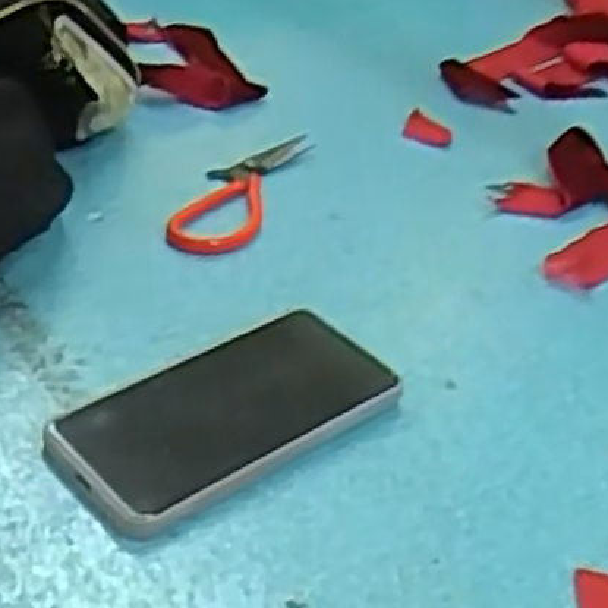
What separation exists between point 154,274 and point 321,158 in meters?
0.179

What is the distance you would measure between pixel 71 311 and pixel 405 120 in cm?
32.0

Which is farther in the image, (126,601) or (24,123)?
(24,123)

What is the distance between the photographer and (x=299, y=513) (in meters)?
0.502

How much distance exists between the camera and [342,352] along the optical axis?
1.891 feet

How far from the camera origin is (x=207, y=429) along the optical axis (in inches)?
20.35

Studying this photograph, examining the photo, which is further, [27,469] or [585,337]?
[585,337]

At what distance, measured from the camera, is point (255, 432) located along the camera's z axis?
20.28 inches

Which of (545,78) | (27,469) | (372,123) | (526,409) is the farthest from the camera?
(545,78)

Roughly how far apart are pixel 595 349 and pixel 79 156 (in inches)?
13.19

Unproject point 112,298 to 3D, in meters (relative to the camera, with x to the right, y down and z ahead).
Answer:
(-0.102, -0.003, 0.604)

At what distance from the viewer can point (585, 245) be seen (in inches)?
28.02

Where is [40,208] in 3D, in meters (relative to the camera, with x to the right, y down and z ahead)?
(-0.136, -0.049, 0.581)

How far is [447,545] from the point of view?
499 millimetres

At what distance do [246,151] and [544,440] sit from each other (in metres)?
0.290

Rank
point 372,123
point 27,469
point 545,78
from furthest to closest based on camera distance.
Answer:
point 545,78 > point 372,123 > point 27,469

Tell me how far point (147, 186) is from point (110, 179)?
0.96 inches

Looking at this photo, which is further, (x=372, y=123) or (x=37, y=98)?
(x=372, y=123)

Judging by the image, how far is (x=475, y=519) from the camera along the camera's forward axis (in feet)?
1.696

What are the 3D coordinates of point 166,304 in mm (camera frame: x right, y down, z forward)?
(-73, 0, 604)

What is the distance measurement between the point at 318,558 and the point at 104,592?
0.291 ft

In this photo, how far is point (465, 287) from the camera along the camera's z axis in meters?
0.652

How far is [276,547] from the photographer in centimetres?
48.3
